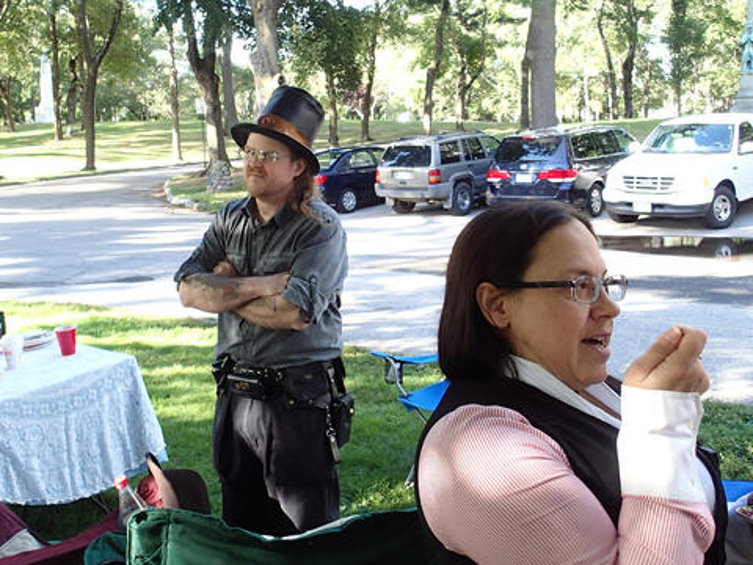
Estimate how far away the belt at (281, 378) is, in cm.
175.0
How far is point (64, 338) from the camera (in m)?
2.473
